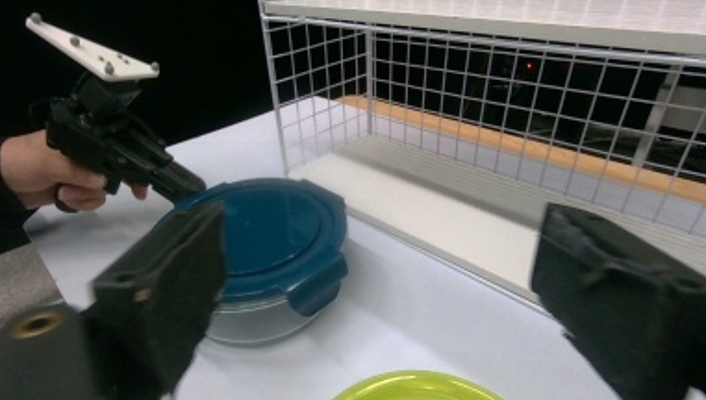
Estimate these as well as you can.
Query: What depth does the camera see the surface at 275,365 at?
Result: About 273 millimeters.
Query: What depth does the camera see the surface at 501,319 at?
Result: About 303 millimeters.
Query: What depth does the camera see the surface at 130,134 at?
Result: About 352 millimeters.
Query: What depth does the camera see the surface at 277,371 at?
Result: About 269 millimeters.
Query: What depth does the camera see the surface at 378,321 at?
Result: About 305 millimeters.
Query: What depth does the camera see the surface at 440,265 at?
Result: About 356 millimeters.
